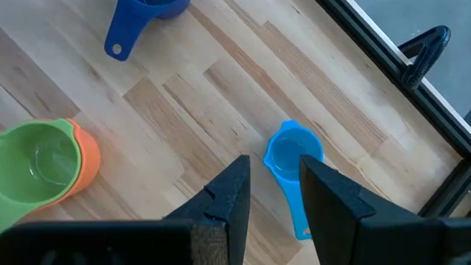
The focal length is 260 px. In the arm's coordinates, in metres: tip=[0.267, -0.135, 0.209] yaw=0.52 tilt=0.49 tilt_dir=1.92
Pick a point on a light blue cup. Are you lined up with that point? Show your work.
Light blue cup: pixel (295, 142)
Where the gripper would land: (245, 158)
Gap right in the picture ≈ 0.057 m
Gap up in the picture ≈ 0.019 m
Picture right, in the arm's axes = (cos(yaw), sin(yaw)) = (cos(0.52), sin(0.52)) = (0.868, 0.497)
Picture up, in the arm's axes = (-sin(yaw), cos(yaw)) = (-0.497, 0.868)
Move = gap right × picture right + gap up × picture up = 0.057 × (0.868, 0.497) + 0.019 × (-0.497, 0.868) = (0.040, 0.045) m
New position = tip + move = (0.267, -0.135) + (0.040, 0.045) = (0.307, -0.090) m
Length of the move = √(0.040² + 0.045²) = 0.060 m
Lined up (within 0.02 m)? 0.060 ≥ 0.02, so no
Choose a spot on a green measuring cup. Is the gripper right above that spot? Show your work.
Green measuring cup: pixel (35, 157)
Where the gripper would land: (245, 158)
Gap right in the picture ≈ -0.234 m
Gap up in the picture ≈ 0.000 m
Picture right, in the arm's axes = (cos(yaw), sin(yaw)) = (cos(0.52), sin(0.52)) = (0.868, 0.497)
Picture up, in the arm's axes = (-sin(yaw), cos(yaw)) = (-0.497, 0.868)
Move = gap right × picture right + gap up × picture up = -0.234 × (0.868, 0.497) + 0.000 × (-0.497, 0.868) = (-0.203, -0.116) m
New position = tip + move = (0.267, -0.135) + (-0.203, -0.116) = (0.064, -0.251) m
Length of the move = √((-0.203)² + (-0.116)²) = 0.234 m
Lined up (within 0.02 m)? 0.234 ≥ 0.02, so no
